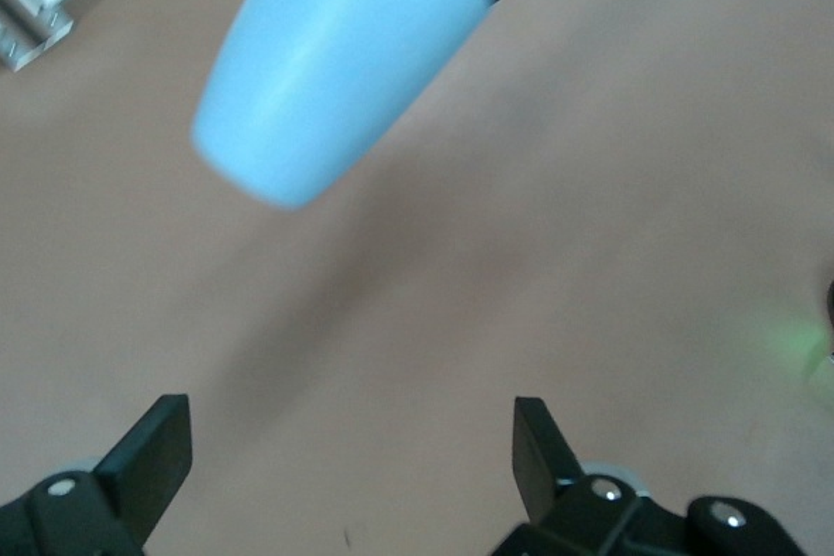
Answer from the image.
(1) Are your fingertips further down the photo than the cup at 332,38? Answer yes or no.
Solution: Yes.
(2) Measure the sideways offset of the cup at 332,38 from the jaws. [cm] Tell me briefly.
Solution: Roughly 1.9cm left.
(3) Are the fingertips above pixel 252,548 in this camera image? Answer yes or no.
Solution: Yes.
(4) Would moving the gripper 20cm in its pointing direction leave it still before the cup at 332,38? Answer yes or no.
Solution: No.
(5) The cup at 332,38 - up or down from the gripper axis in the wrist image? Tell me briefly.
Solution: Go up to aim at the cup at 332,38.
